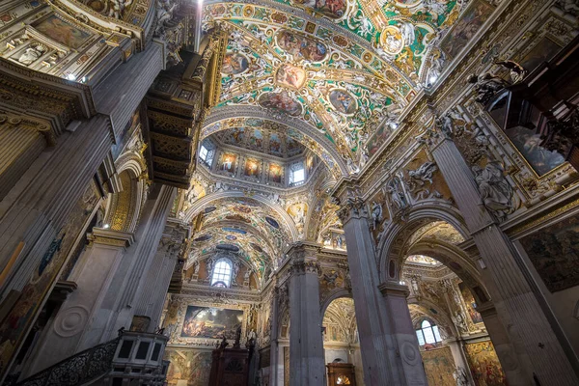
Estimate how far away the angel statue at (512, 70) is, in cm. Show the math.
Edge pixels: (499, 60), (519, 82)
True span: about 34.6 cm
Apparent span = sqrt((519 - 499)^2 + (82 - 60)^2) = 30 px
Focal length: about 260 px
Depth = focal length * true span / apparent span = 260 * 34.6 / 30 = 299.9 cm
